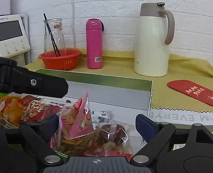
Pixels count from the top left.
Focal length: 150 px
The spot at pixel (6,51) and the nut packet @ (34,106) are 516 mm apart.
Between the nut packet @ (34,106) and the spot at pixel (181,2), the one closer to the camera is the nut packet @ (34,106).
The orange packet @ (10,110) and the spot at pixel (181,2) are 665 mm apart.
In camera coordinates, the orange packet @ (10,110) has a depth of 221 mm.
